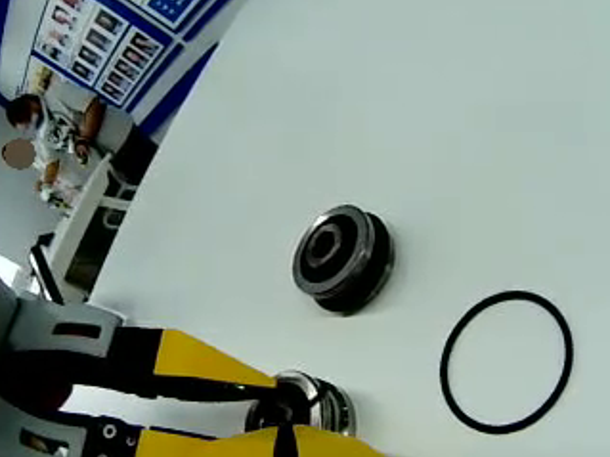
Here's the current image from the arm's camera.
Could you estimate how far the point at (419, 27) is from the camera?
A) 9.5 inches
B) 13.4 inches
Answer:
A
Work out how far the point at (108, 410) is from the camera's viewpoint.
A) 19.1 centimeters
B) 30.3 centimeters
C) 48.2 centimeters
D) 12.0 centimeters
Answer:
B
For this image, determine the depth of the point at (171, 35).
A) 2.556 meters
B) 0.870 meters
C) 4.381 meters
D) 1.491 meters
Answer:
A
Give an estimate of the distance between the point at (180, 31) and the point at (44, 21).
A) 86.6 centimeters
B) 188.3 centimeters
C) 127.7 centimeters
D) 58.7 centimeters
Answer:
C
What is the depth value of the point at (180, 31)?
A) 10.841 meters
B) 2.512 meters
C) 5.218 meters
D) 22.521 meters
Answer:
B
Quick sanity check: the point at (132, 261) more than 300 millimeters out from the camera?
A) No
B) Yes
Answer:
B
